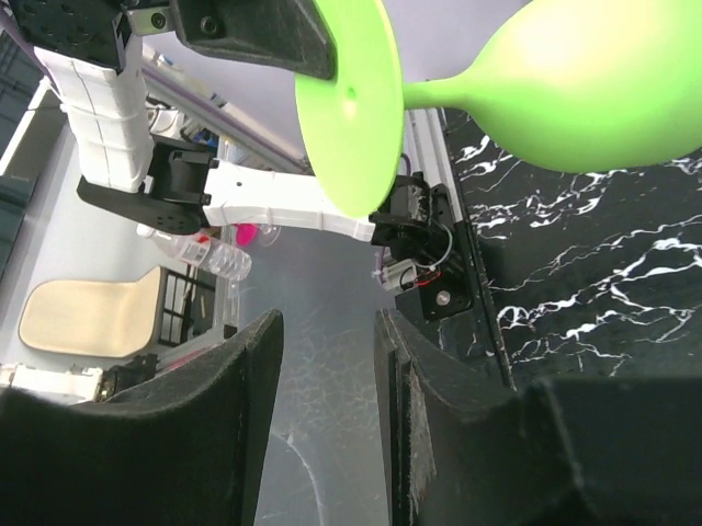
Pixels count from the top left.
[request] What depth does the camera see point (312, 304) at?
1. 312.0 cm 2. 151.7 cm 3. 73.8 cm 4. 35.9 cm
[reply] 3
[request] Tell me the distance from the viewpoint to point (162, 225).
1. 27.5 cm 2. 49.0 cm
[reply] 2
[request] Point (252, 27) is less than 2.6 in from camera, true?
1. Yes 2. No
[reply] 2
